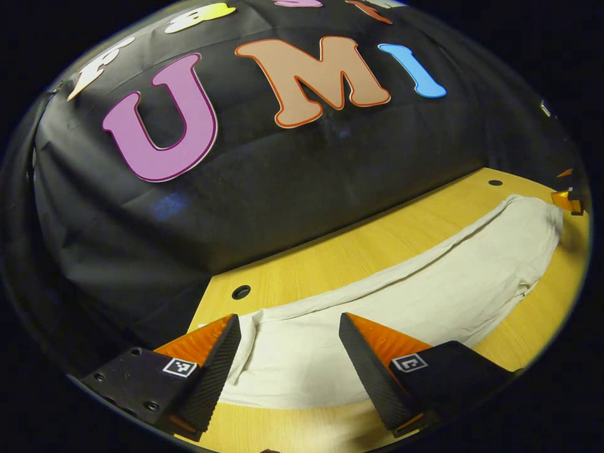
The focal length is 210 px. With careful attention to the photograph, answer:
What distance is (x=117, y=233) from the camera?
378 mm

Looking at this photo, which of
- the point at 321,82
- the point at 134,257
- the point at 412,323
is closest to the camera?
the point at 412,323

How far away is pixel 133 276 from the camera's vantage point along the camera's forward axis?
42.4cm

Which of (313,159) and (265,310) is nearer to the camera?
(265,310)

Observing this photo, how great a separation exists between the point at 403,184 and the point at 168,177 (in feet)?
1.97

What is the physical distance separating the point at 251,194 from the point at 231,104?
0.773ft

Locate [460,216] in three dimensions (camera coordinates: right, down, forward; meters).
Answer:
(0.396, -0.030, 0.385)

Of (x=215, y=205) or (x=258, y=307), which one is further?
(x=215, y=205)

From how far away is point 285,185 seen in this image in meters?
0.45

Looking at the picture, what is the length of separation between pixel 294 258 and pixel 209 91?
49.6 cm

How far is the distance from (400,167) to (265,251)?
45.2 cm

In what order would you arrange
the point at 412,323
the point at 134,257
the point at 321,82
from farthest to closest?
1. the point at 134,257
2. the point at 321,82
3. the point at 412,323

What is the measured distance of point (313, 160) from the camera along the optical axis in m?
0.42

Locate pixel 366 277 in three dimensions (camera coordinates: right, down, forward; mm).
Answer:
(123, 108, 357)

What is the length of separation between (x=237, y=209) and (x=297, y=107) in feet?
0.98

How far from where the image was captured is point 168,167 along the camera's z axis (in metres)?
0.36

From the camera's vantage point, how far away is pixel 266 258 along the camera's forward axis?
56.2 cm

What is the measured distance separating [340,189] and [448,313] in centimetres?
38.2

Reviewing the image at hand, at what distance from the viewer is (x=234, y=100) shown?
0.32 m

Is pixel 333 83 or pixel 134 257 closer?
pixel 333 83

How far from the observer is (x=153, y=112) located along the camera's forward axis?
0.28m

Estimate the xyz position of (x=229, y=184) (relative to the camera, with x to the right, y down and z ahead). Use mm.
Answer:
(-158, -106, 417)

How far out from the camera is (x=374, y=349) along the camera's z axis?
85 millimetres
